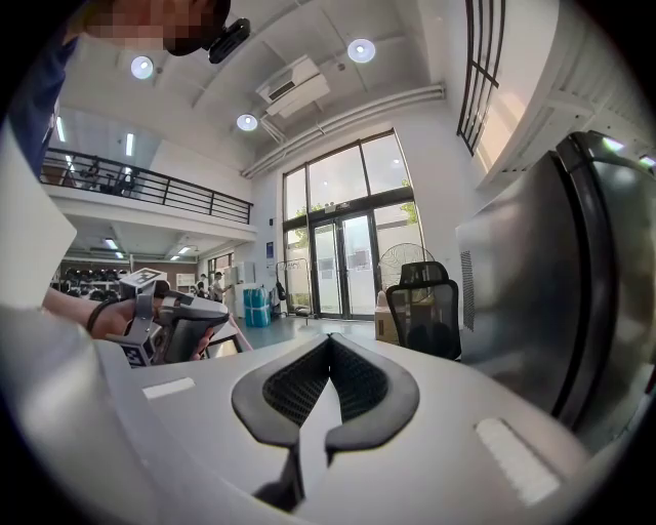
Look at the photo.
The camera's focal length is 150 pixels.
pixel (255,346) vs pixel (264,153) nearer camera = pixel (255,346)
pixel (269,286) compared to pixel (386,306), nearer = pixel (386,306)
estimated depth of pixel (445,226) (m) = 2.3
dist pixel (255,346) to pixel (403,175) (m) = 4.3
